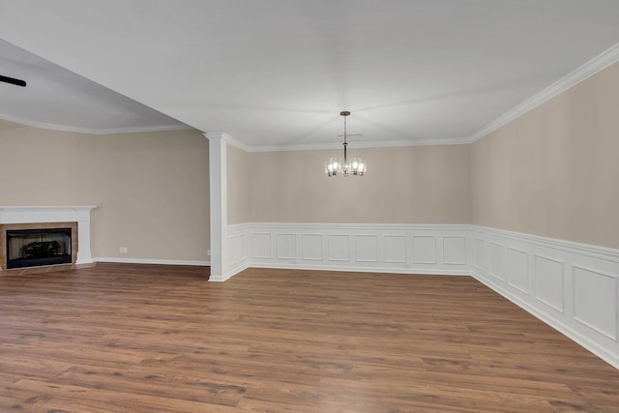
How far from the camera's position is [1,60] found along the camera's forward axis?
3.27 m

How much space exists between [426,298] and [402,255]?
1666mm

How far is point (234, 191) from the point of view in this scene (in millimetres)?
5848

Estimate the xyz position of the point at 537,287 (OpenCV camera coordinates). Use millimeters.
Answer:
(2759, 984, 3541)

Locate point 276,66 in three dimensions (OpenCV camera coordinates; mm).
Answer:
(-308, -1296, 2701)

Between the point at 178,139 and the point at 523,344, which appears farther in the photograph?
the point at 178,139

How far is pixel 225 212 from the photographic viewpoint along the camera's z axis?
212 inches

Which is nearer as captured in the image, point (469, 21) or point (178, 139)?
point (469, 21)

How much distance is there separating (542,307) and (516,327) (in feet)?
1.74

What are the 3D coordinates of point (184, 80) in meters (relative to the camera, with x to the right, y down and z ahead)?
(-1.29, -1.30, 3.02)

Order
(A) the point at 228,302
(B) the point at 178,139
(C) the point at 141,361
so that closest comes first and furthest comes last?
(C) the point at 141,361
(A) the point at 228,302
(B) the point at 178,139

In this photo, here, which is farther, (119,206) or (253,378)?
(119,206)

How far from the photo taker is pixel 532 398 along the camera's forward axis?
202cm

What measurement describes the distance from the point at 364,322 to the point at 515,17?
10.1 feet

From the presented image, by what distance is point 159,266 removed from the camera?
6.26 meters

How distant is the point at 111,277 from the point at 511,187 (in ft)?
22.4

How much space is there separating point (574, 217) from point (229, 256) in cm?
500

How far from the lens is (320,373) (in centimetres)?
234

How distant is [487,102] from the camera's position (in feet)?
12.1

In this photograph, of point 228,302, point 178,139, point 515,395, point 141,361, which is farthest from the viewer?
point 178,139

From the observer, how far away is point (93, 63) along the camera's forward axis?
2.62m

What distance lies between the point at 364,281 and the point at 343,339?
2297mm

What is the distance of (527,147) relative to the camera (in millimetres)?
3742
